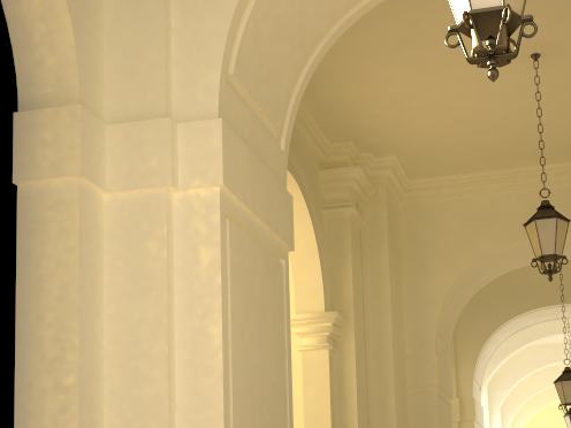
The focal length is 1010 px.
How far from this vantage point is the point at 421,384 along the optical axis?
553 inches

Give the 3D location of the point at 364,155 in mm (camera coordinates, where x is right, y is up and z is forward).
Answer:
(1066, 767, 13852)

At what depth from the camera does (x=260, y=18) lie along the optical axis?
696 cm

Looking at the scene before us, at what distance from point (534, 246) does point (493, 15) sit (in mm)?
6599

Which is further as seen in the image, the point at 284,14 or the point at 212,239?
the point at 284,14

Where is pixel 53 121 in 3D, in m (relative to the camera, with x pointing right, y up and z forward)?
(-1.33, 0.51, 6.23)

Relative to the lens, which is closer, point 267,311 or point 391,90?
point 267,311

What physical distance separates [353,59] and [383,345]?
3.99m

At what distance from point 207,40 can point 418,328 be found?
850 cm

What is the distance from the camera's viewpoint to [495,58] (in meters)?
4.33

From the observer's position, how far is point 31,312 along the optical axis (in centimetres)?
596

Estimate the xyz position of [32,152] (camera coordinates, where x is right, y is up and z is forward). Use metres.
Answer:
(-1.45, 0.33, 6.21)

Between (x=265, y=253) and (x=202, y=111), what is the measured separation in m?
1.09

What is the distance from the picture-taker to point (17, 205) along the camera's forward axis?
619cm

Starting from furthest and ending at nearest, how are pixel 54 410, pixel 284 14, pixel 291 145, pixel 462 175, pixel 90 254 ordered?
pixel 462 175, pixel 291 145, pixel 284 14, pixel 90 254, pixel 54 410

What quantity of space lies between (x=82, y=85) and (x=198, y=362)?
5.82 ft

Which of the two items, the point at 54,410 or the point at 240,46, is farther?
the point at 240,46

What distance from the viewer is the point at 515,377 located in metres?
26.9

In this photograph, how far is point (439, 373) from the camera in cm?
1410

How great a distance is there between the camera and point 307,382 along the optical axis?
40.6 ft

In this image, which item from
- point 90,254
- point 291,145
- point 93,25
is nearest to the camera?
point 90,254

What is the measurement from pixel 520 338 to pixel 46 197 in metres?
18.9

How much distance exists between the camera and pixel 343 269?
13.1 metres
